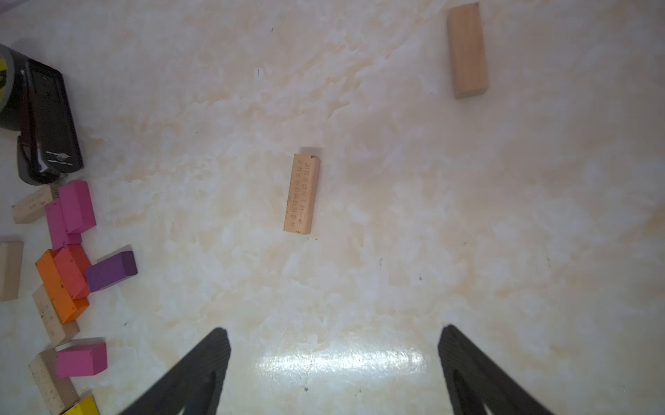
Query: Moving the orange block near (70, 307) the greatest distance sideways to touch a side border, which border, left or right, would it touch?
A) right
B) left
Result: A
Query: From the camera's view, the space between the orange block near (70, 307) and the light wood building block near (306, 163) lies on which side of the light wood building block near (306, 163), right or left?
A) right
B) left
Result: B
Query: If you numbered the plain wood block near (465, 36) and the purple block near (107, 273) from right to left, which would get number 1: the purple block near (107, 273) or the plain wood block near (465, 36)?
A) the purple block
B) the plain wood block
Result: B
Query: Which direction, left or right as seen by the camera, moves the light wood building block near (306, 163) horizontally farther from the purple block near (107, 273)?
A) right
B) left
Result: A
